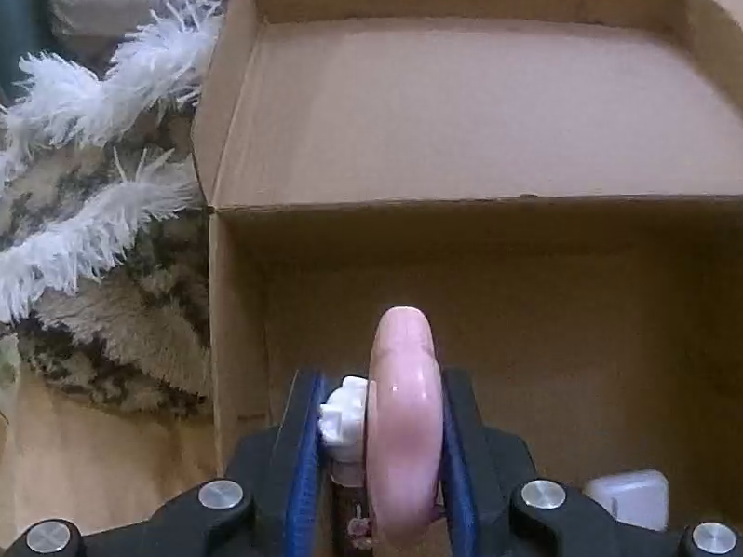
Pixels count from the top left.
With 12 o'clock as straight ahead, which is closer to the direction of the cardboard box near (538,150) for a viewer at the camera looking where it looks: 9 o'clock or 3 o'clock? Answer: 3 o'clock
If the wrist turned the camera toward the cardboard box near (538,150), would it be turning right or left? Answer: right
